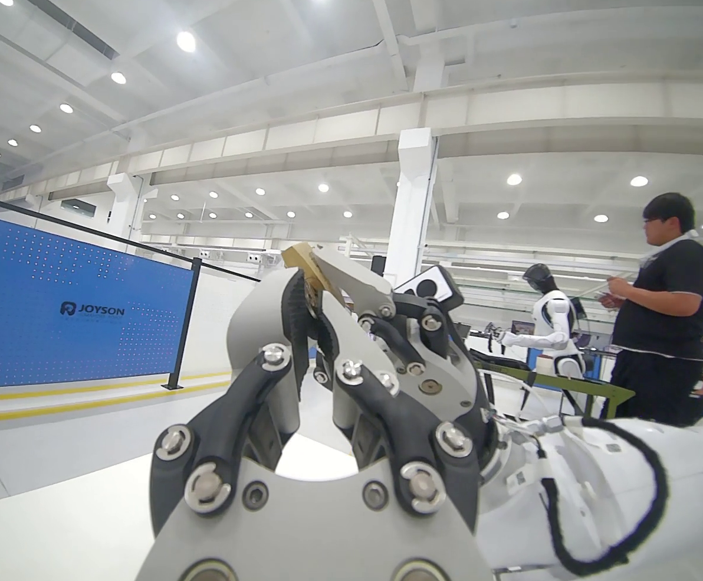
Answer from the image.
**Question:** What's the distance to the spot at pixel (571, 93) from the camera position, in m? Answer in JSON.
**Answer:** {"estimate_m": 5.85}

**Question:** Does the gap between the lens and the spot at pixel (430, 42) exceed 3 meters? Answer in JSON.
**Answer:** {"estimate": true}

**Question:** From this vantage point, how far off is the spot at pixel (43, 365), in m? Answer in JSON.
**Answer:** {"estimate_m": 1.42}

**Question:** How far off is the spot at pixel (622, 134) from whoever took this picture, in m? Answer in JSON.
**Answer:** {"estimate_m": 6.22}

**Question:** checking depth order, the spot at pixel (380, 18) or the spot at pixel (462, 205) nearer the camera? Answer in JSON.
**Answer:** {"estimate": "spot at pixel (380, 18)"}

